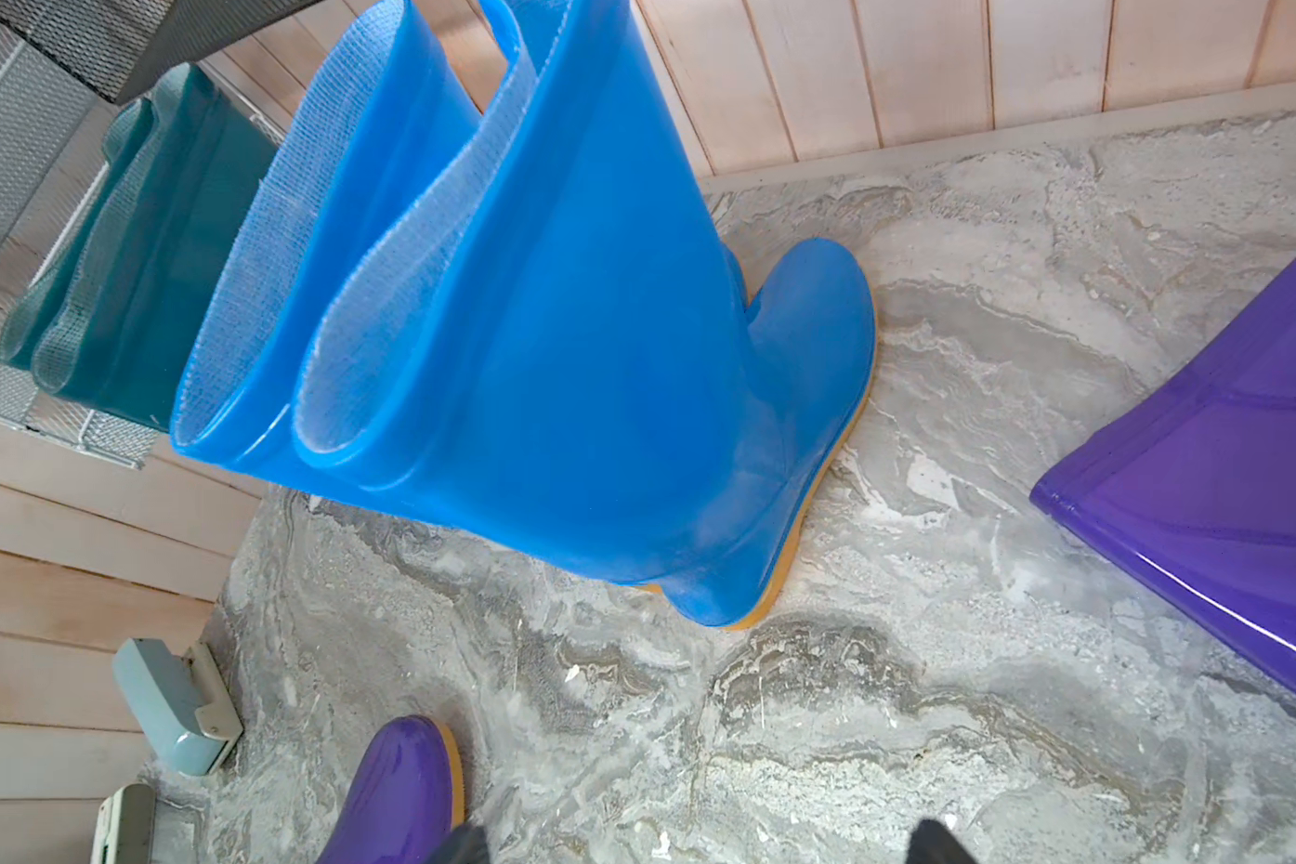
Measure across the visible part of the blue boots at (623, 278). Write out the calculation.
Real size ~ 29.7 cm
Opposite edges: (271, 164), (873, 359)
Apparent size = sqrt((873 - 271)**2 + (359 - 164)**2) = 633 px
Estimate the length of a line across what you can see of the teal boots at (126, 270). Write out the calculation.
Real size ~ 15.8 cm
Opposite edges: (75, 402), (205, 73)
Apparent size = sqrt((205 - 75)**2 + (402 - 73)**2) = 354 px
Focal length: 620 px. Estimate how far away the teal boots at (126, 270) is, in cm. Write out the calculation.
Depth = focal length * real size / apparent size = 620 * 15.8 / 354 = 27.7 cm
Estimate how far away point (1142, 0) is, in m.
0.333
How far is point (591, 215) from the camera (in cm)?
17.3
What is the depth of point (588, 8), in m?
0.152
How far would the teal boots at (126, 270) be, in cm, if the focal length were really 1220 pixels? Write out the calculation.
Depth = focal length * real size / apparent size = 1220 * 15.8 / 354 = 54.5 cm
